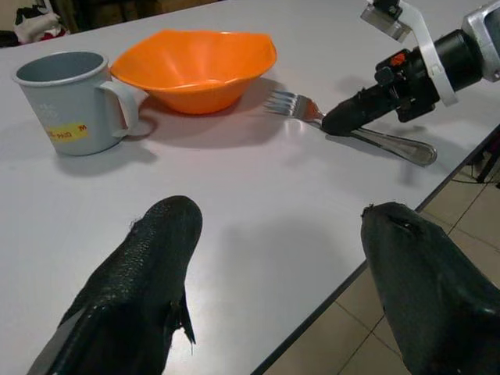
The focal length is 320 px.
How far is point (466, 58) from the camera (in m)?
0.242
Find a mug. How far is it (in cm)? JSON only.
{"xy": [66, 101], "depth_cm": 26.3}
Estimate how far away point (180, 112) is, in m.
0.366
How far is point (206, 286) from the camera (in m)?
0.207
